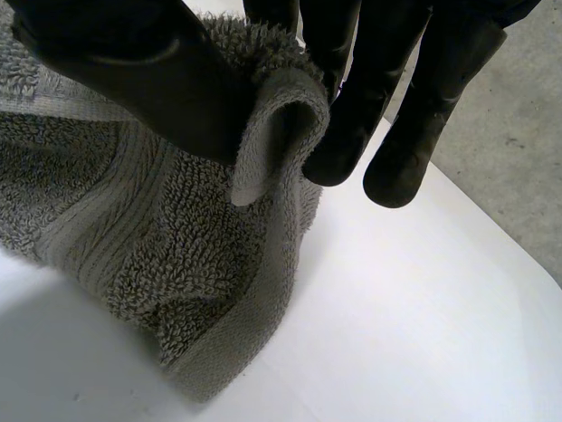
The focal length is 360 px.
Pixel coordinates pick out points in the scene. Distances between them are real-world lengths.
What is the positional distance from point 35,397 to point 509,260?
558 millimetres

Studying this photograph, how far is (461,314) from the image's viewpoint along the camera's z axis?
314 millimetres

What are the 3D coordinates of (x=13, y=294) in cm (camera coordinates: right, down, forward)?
(-10.0, 3.1, 13.2)

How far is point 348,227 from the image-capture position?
0.30m

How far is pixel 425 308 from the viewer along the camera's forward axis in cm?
28.7

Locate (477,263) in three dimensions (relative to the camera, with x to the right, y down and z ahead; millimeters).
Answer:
(230, 61, 418)

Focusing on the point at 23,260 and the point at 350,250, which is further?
the point at 350,250

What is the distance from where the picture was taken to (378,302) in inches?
10.08

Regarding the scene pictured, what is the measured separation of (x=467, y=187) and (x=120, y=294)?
61.3 cm

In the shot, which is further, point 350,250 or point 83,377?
point 350,250

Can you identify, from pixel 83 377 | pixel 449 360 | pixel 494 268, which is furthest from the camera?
pixel 494 268

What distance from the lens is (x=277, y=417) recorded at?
0.16m

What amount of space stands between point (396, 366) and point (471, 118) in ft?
1.59

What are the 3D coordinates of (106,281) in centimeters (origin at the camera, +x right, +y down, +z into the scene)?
(-6.8, 2.7, 13.8)

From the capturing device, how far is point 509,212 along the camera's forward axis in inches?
23.40

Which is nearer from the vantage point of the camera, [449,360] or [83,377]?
[83,377]

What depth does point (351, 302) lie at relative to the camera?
238 millimetres

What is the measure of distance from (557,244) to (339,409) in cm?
58.0

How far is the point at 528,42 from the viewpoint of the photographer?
0.51m

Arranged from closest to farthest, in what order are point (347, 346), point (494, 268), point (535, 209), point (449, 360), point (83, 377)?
point (83, 377), point (347, 346), point (449, 360), point (494, 268), point (535, 209)

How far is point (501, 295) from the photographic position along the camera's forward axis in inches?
15.64

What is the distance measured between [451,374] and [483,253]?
25.6 centimetres

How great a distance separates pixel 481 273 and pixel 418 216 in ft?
0.31
